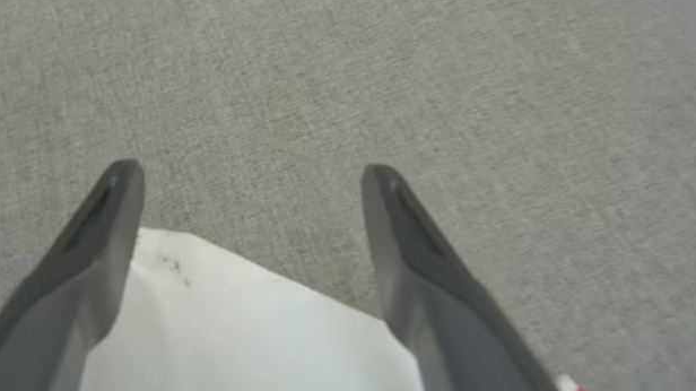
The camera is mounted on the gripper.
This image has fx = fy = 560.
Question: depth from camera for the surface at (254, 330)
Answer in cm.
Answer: 15.4

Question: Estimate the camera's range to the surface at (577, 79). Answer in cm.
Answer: 21.1

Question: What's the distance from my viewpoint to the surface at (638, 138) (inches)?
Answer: 8.0

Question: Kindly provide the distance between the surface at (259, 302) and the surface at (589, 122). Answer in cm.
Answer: 12.6

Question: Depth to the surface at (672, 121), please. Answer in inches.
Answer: 8.3

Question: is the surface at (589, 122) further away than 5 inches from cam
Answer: yes

